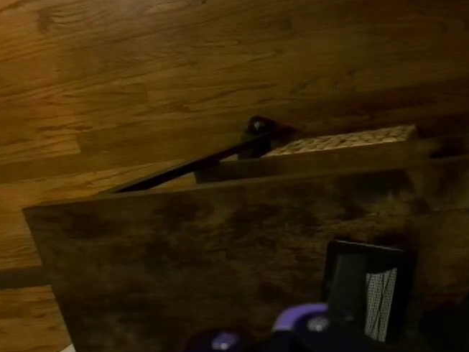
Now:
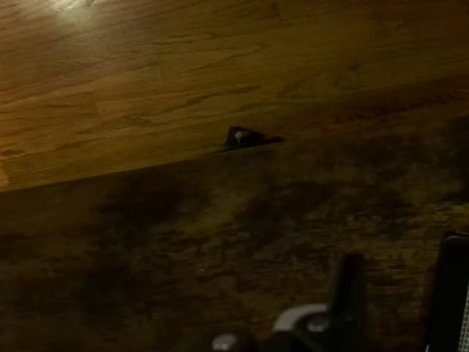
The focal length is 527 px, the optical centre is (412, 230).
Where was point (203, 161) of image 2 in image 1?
[209, 190]
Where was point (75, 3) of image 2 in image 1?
[132, 12]
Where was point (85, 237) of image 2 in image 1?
[147, 225]
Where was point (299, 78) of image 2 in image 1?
[306, 79]
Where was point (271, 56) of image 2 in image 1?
[284, 60]
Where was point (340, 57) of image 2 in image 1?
[339, 64]
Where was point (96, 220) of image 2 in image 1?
[153, 217]
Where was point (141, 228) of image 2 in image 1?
[177, 223]
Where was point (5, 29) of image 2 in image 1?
[78, 30]
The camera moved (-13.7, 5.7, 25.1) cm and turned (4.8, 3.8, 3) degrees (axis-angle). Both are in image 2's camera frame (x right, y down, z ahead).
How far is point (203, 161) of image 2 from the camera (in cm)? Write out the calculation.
Match in image 1: (209, 190)
Lens distortion: small
With the camera's turn undone = (209, 190) rotated by (-4.8, -3.8, -3) degrees = (167, 246)
Parallax in y = 246 - 161 = 85 px
Pixels from centre = 246 - 230 = 16 px
Depth = (focal length * move down - pixels from centre * move ahead) / parallax = (527 * 5.7 - 16 * 25.1) / 85 = (3003.9 - 401.6) / 85 = 2602.3 / 85 = 30.6 cm
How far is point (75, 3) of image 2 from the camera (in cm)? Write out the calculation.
Match in image 1: (132, 12)
Lens distortion: small
With the camera's turn undone = (132, 12) rotated by (-4.8, -3.8, -3) degrees = (85, 71)
Parallax in y = 71 - 3 = 68 px
Pixels from centre = 71 - 230 = -159 px
Depth = (focal length * move down - pixels from centre * move ahead) / parallax = (527 * 5.7 - (-159) * 25.1) / 68 = (3003.9 - (-3990.9)) / 68 = 6994.8 / 68 = 102.9 cm
